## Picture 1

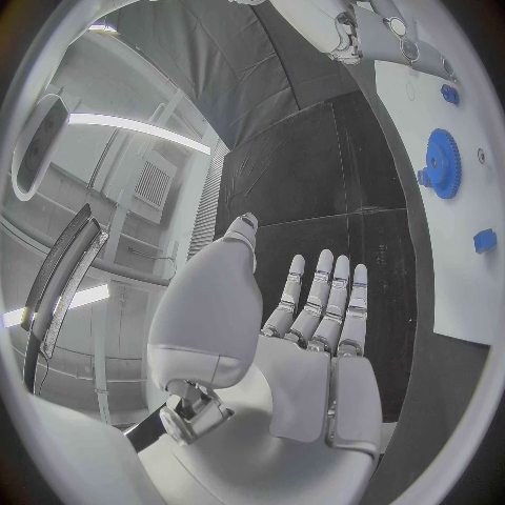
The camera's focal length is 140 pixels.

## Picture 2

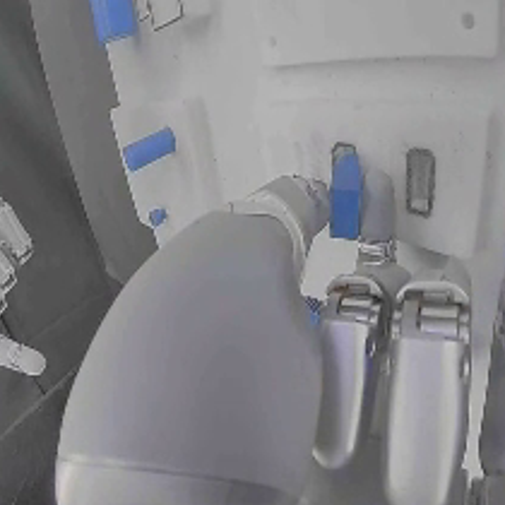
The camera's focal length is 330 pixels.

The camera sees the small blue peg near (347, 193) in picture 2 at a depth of 12 cm.
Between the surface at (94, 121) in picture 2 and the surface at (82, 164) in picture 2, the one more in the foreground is the surface at (94, 121) in picture 2.
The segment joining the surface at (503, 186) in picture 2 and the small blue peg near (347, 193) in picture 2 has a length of 6 cm.
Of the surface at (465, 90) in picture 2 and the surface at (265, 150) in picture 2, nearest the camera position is the surface at (465, 90) in picture 2.
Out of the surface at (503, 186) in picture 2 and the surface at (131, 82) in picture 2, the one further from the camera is the surface at (131, 82) in picture 2.
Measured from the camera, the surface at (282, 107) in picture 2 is 15 cm away.
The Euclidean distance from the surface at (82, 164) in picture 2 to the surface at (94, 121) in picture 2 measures 15 cm.
